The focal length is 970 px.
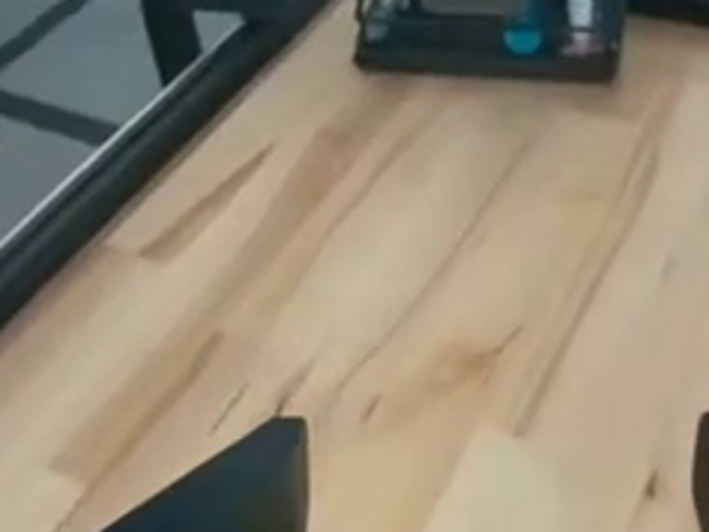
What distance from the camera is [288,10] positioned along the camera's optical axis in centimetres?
60.3

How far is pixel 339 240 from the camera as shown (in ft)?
1.581

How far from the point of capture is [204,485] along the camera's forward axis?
86 millimetres

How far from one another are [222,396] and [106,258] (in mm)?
113

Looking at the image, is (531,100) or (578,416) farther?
(531,100)

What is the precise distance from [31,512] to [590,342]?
24.2 cm

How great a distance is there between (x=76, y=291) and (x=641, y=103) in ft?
1.038

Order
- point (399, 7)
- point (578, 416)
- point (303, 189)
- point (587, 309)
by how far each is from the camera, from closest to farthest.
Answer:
point (578, 416) → point (587, 309) → point (303, 189) → point (399, 7)

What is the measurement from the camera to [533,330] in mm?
428

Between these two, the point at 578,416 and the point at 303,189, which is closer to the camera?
the point at 578,416

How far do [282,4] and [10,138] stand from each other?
155.3 cm

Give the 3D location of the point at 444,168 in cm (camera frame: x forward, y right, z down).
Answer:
(51.2, 4.8, -5.1)

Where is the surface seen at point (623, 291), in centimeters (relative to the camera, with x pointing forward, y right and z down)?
(43.8, 12.4, 1.2)

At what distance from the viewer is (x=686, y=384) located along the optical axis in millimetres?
397

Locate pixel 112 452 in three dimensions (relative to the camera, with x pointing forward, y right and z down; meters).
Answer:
(0.409, -0.099, 0.077)

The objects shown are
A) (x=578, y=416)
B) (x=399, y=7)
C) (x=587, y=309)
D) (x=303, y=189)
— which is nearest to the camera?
(x=578, y=416)

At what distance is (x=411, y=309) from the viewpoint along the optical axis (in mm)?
446

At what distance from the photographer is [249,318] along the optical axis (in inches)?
17.84

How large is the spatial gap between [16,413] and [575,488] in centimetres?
24.0

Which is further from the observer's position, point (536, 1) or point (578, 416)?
point (536, 1)

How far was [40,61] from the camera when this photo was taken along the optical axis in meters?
2.199

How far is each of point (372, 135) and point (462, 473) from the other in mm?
222

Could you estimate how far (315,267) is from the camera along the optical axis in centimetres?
47.2
